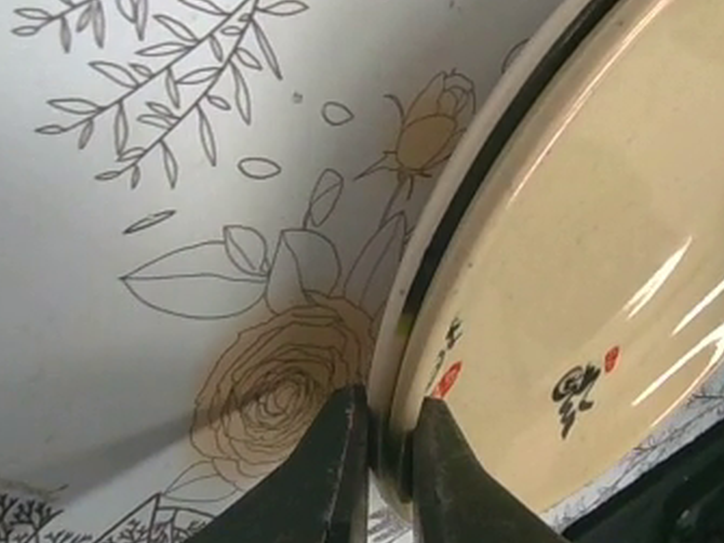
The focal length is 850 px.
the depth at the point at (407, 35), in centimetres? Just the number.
13.8
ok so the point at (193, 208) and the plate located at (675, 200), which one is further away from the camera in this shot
plate located at (675, 200)
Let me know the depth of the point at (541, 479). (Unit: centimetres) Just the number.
20.3
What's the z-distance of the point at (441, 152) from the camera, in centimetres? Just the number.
15.4
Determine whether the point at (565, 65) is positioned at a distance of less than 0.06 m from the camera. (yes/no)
no
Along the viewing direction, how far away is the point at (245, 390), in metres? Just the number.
0.152
